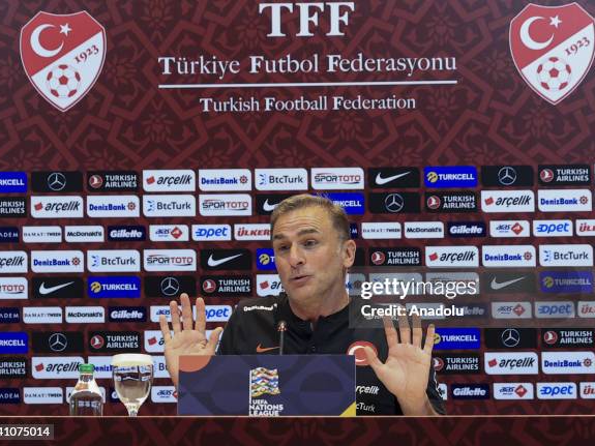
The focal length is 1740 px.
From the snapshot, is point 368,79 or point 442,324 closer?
point 442,324

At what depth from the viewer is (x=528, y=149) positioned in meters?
9.17

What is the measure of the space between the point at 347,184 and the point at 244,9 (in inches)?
43.3

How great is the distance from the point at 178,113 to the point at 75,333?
4.24 ft

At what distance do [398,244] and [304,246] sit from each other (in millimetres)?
3399

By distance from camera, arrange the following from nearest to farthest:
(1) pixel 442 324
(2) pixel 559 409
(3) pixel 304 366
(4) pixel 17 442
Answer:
(4) pixel 17 442
(3) pixel 304 366
(1) pixel 442 324
(2) pixel 559 409

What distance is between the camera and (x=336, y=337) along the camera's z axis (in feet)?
18.3

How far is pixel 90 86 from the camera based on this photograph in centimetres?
938

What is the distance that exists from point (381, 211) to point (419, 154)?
0.37 meters

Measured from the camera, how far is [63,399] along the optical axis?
9191 mm

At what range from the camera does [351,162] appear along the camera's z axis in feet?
30.0

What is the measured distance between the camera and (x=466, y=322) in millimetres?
4396

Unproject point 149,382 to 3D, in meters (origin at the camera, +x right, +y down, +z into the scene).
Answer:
(-0.37, 0.40, 4.41)

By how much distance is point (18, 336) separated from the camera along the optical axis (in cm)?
921

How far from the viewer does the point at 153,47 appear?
30.6 feet

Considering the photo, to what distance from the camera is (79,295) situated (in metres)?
9.18

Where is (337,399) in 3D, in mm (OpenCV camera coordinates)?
(87, 381, 3746)

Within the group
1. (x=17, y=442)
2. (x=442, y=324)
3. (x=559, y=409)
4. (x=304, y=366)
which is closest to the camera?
(x=17, y=442)

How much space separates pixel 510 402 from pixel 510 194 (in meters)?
1.08

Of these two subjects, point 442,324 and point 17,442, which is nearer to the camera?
point 17,442

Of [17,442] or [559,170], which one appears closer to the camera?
[17,442]

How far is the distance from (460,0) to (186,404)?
5768 mm

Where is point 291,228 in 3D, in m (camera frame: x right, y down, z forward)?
(-0.02, 0.02, 5.75)
